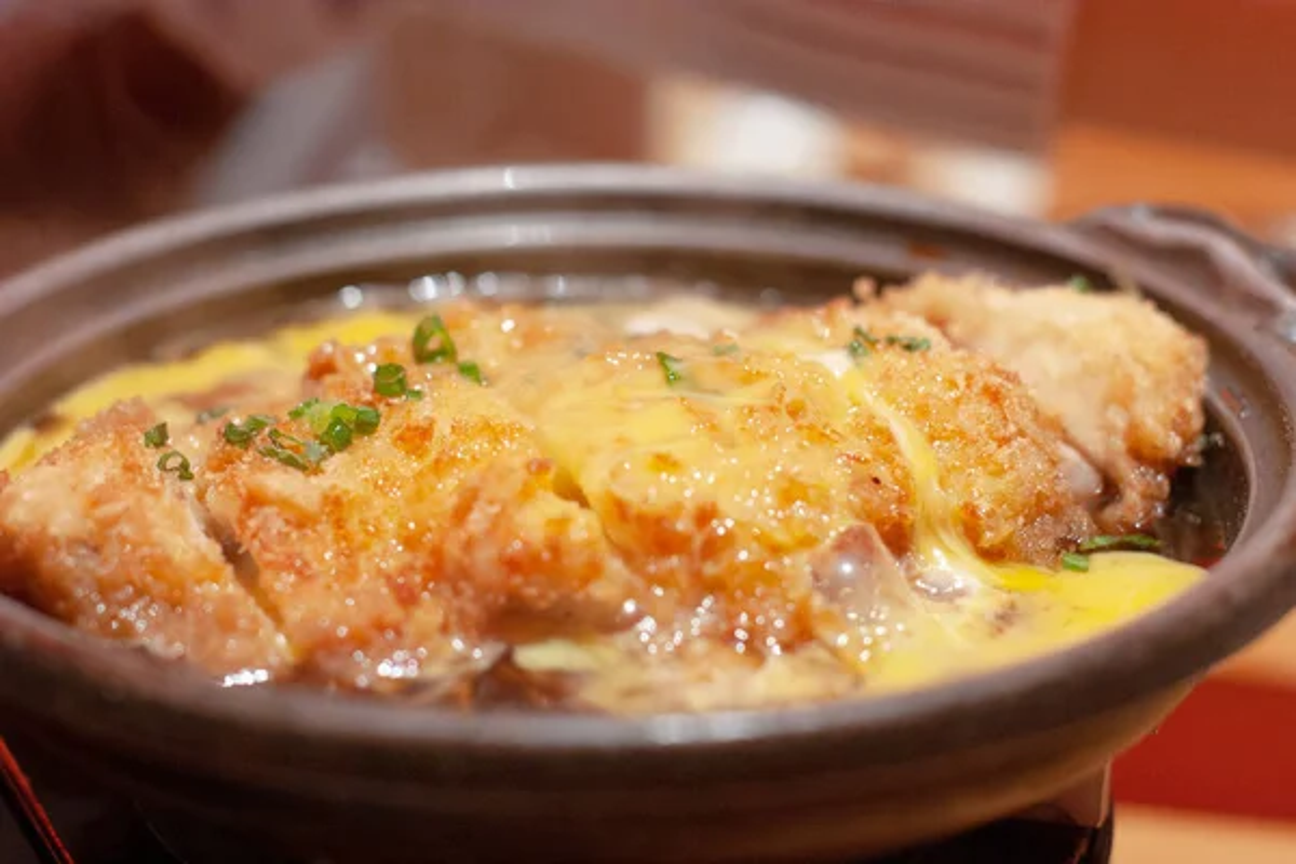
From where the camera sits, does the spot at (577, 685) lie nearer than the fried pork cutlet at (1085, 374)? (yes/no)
Yes

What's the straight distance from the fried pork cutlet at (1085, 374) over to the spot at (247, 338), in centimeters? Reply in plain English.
The real-world distance between the fried pork cutlet at (1085, 374) and the spot at (247, 338) is approximately 14 cm.

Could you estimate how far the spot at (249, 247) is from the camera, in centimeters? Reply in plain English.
The camera is separated from the spot at (249, 247) by 32 cm.

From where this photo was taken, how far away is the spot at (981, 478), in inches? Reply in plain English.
Along the camera's viewing axis, the spot at (981, 478) is 10 in out.

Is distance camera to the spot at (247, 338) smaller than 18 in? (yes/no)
Yes

